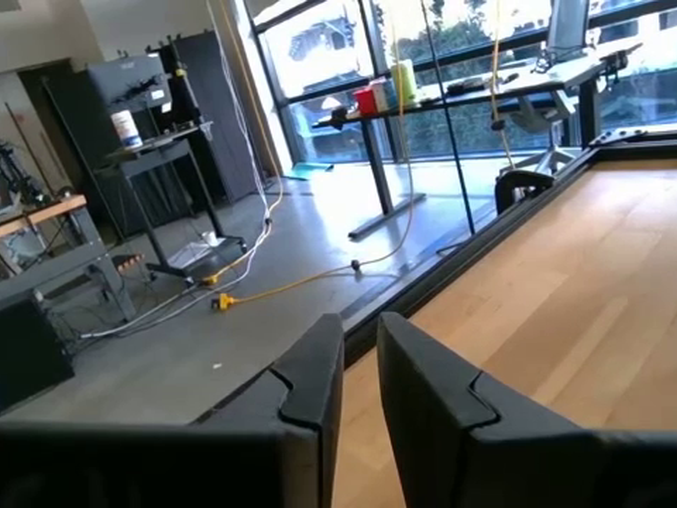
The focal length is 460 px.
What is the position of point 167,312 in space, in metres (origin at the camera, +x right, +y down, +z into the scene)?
(-1.078, 0.367, 2.785)

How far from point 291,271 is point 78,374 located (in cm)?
134.1

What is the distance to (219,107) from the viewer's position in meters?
4.208

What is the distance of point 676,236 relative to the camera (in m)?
0.484

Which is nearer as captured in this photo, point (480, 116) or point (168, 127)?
point (168, 127)

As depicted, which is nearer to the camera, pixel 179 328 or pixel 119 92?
pixel 179 328

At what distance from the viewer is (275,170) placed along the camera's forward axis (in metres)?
4.858

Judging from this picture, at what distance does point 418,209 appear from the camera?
11.014ft

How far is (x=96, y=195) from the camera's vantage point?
3698 mm

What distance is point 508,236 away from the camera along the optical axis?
576 mm

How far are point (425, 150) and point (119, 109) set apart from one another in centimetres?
236.6

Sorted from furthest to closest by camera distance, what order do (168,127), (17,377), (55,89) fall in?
1. (55,89)
2. (168,127)
3. (17,377)

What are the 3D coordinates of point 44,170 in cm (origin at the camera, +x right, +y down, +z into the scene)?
(-255.1, -73.0, 375.8)

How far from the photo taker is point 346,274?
2.663 metres

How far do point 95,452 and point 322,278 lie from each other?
8.741ft

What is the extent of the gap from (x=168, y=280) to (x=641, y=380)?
11.002 feet

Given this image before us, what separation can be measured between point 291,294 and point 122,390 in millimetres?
1005

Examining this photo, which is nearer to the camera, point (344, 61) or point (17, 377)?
point (17, 377)

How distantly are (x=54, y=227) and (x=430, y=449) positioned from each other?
287.1 cm

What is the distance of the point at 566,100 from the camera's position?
9.050 ft

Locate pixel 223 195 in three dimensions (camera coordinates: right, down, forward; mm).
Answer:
(-1131, -572, 4402)

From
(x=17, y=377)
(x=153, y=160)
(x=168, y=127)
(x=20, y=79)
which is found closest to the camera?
(x=17, y=377)

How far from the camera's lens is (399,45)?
11.589 ft
